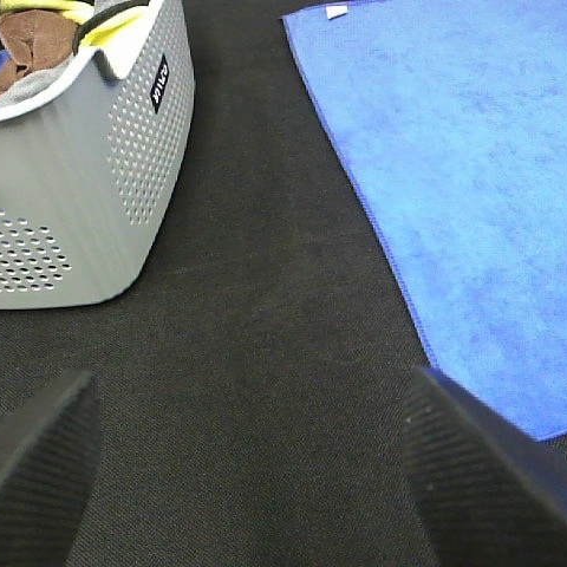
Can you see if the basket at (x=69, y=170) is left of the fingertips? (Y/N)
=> Y.
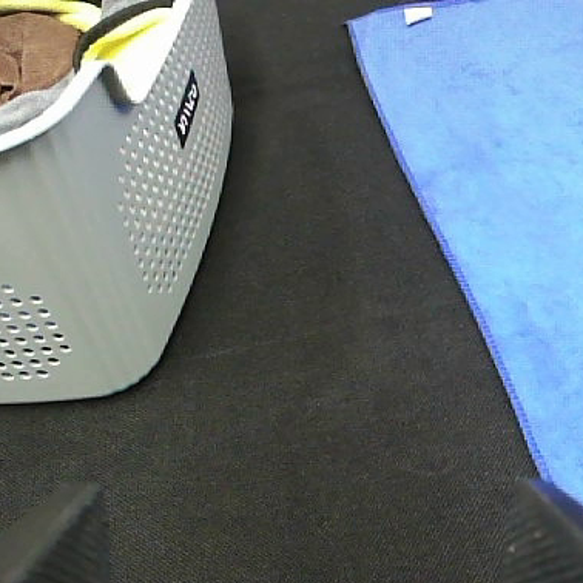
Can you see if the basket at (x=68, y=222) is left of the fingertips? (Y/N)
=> Y.
